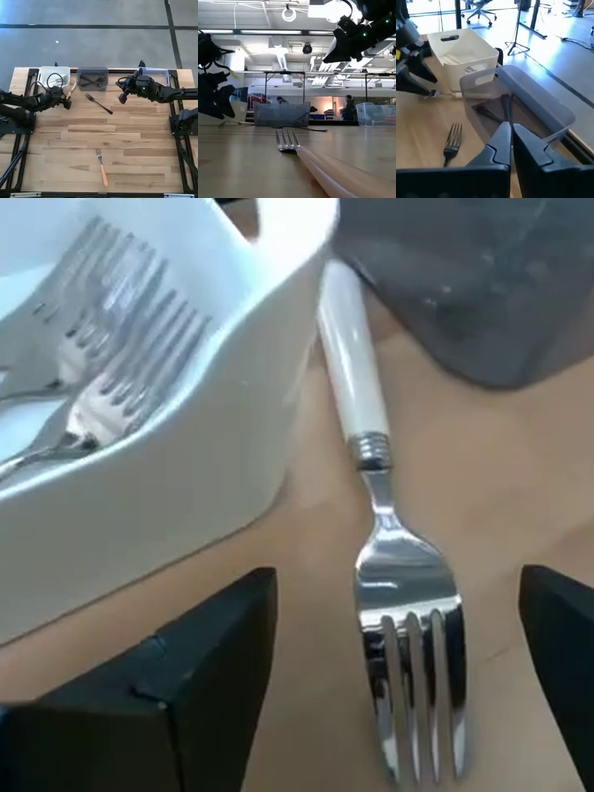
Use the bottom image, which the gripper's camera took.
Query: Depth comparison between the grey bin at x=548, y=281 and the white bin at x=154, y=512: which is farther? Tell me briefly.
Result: The grey bin is further.
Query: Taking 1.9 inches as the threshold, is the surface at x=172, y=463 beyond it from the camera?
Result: Yes.
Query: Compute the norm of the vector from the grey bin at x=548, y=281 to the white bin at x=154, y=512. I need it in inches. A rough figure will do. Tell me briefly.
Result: roughly 5 inches
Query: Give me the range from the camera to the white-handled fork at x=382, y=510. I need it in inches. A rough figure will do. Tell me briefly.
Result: That's 6 inches.
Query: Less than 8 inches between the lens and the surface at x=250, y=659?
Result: Yes.
